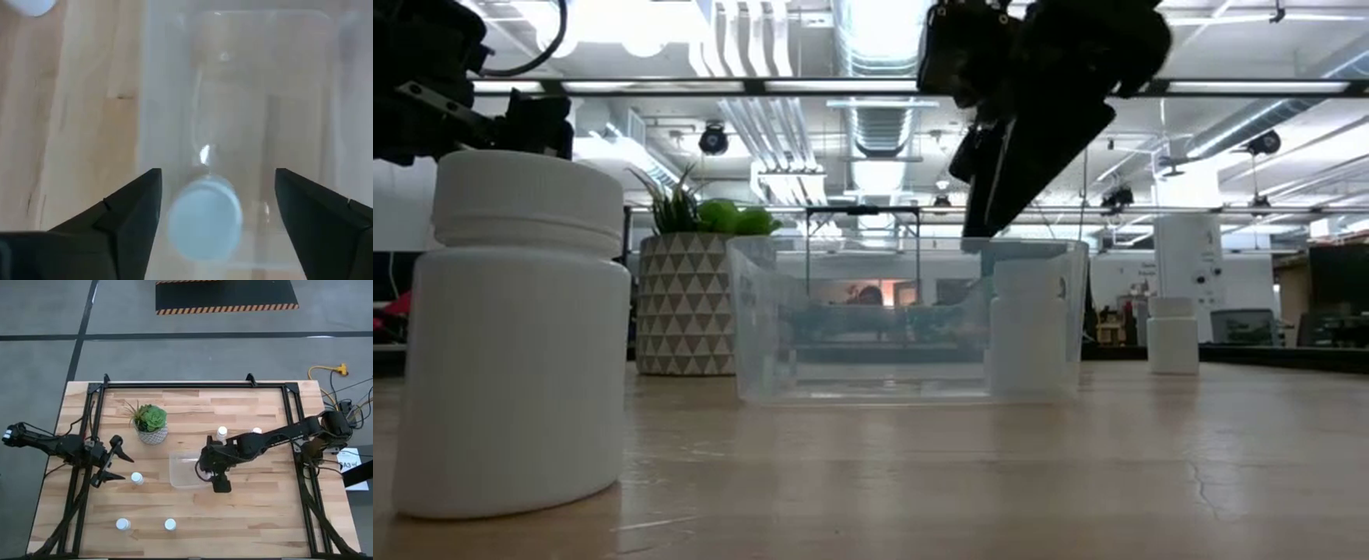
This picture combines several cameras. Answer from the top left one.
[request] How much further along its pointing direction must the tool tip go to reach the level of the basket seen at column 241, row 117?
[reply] ~9.7 centimetres
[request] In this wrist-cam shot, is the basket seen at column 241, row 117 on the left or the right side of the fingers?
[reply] right
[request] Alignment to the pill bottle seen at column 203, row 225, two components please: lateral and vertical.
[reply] left 0.9 centimetres, then down 2.5 centimetres
